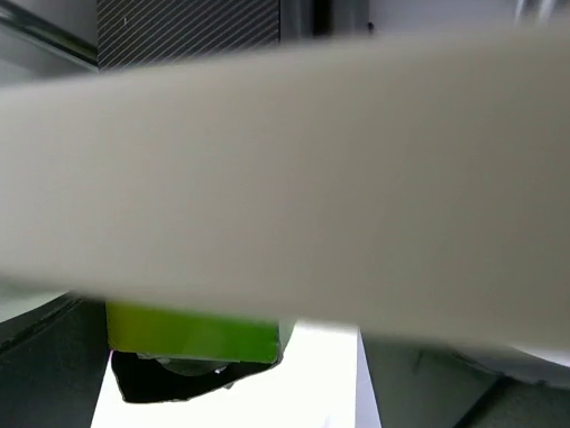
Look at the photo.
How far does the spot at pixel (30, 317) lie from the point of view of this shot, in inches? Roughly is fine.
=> Depth: 4in.
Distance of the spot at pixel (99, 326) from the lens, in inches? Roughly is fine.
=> It's roughly 5in from the lens.
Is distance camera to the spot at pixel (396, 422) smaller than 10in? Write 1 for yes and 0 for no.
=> 1
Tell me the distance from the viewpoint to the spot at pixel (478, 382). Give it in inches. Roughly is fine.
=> 3in or so.
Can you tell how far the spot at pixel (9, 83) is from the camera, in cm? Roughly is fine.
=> The spot at pixel (9, 83) sits about 15cm away.
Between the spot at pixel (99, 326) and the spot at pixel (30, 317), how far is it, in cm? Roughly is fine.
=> Somewhere around 3cm.
